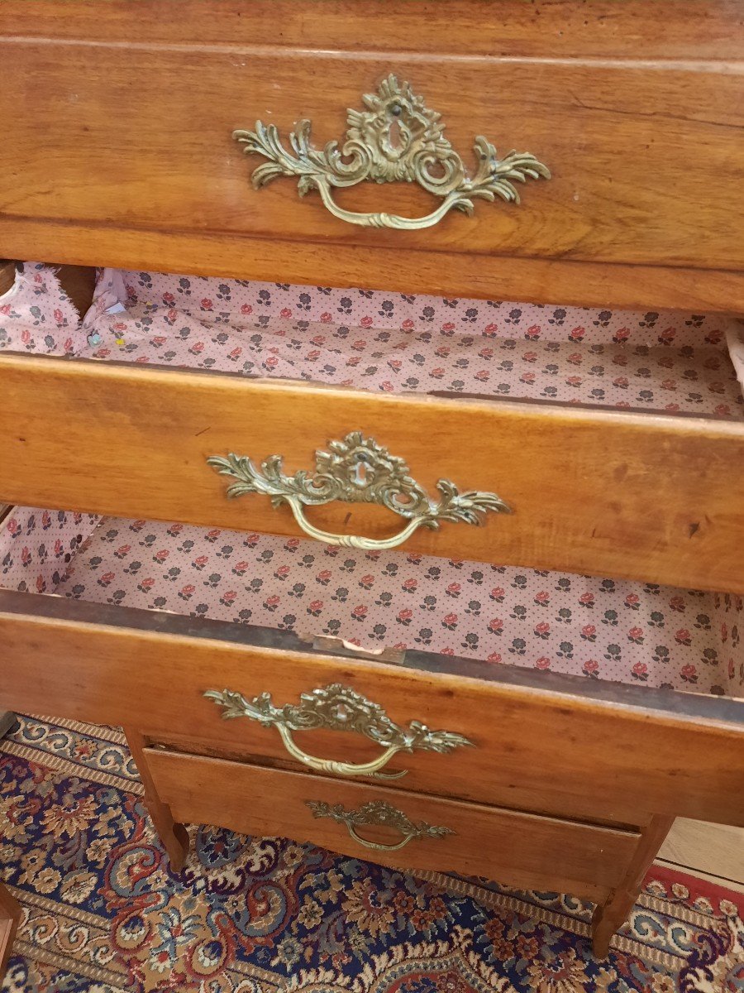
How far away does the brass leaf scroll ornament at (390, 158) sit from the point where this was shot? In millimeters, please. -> 567mm from the camera.
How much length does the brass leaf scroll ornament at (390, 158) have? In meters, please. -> It's about 0.173m long.
